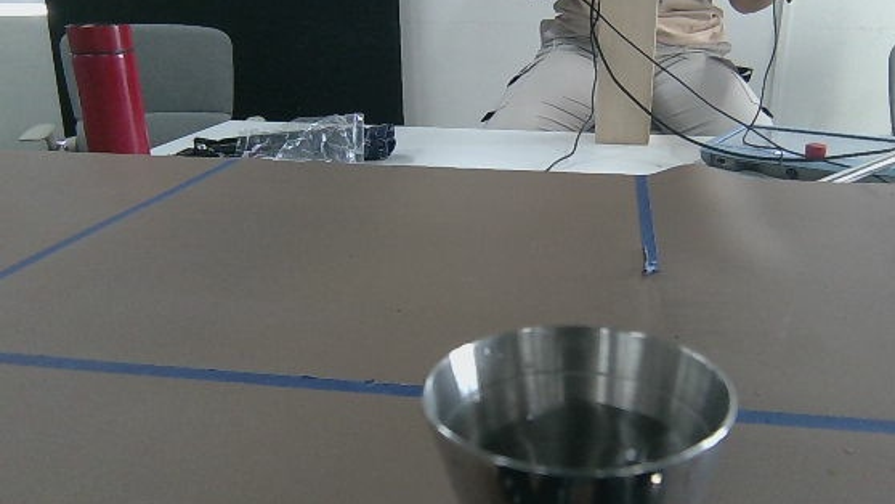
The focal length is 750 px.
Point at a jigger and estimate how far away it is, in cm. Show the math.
Pixel: (539, 485)
Opposite edges: (448, 474), (709, 474)
Apparent size = 709 - 448 = 261 px
Physical size ≈ 6.2 cm
Depth = focal length · physical size / apparent size = 750 · 6.2 / 261 = 17.8 cm
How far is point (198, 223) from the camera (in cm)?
55.9
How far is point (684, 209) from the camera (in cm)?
59.9
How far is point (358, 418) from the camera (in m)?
0.320
